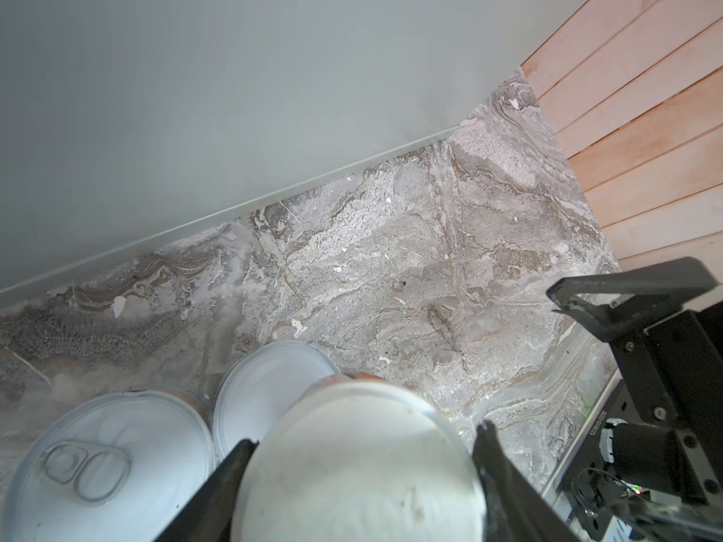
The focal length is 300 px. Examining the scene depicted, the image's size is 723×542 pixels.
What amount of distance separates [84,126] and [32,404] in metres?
0.166

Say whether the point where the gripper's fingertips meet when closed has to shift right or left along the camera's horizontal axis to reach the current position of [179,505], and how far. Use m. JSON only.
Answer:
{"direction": "left", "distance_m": 0.084}

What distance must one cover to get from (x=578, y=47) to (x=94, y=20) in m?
0.674

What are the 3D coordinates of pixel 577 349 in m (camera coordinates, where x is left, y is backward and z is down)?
(-0.285, -0.398, 0.097)

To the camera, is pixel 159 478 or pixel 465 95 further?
pixel 465 95

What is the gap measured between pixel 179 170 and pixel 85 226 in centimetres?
5.0

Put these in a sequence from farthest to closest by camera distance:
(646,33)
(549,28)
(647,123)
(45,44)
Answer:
(647,123) > (646,33) > (549,28) > (45,44)

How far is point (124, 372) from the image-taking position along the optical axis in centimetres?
19.0

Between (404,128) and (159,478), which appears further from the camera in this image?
(404,128)

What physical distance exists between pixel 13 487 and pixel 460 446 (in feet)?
0.574

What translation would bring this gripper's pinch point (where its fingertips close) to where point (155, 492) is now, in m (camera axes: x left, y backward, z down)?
(0.094, -0.045, 0.042)

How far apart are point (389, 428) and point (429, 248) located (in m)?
0.261

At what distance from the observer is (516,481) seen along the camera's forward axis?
72 mm

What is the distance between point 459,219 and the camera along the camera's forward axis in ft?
1.178

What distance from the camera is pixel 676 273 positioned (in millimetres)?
168

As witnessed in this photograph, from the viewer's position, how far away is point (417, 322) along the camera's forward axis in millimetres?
297

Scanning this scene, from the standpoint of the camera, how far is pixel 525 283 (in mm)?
384

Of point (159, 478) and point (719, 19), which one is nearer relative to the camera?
point (159, 478)

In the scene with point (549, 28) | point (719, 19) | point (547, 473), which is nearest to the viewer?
point (549, 28)

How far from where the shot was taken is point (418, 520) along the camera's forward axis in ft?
0.250

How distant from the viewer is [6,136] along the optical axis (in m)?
0.087

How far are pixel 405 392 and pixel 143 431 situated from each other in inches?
5.23

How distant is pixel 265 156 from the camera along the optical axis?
0.182 meters

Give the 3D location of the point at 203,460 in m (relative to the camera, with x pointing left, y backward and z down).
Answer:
(0.078, -0.148, 0.087)

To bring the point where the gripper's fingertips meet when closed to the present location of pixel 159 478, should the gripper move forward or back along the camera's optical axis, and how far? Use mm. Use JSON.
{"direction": "forward", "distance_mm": 47}

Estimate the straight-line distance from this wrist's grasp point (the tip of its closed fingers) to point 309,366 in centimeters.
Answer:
9.4

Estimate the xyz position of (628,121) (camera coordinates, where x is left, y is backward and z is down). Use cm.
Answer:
(-43.2, -49.8, -22.5)
